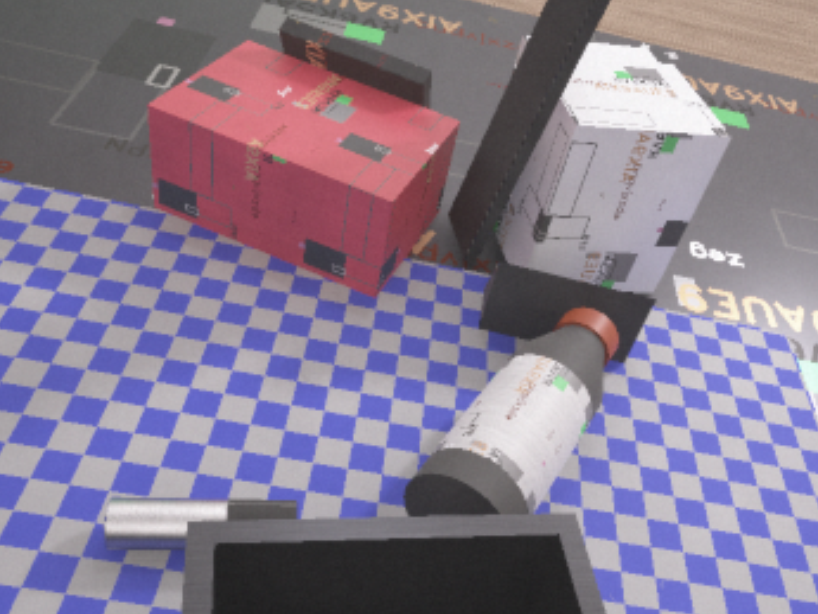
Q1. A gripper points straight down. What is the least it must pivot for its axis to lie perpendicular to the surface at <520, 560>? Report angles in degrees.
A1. Approximately 90 degrees.

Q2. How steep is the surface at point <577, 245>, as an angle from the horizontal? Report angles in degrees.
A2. Approximately 90 degrees.

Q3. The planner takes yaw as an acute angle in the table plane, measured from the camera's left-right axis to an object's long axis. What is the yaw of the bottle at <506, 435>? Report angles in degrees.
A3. Approximately 58 degrees.

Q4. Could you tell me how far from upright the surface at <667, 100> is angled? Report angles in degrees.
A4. Approximately 90 degrees.

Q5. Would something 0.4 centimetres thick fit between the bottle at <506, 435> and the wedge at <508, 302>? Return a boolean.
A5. True

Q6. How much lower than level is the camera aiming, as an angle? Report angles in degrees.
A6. Approximately 41 degrees.

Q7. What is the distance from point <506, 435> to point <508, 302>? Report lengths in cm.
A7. Approximately 11.0 centimetres.

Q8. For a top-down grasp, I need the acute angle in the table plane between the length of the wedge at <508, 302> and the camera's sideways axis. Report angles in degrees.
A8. Approximately 9 degrees.

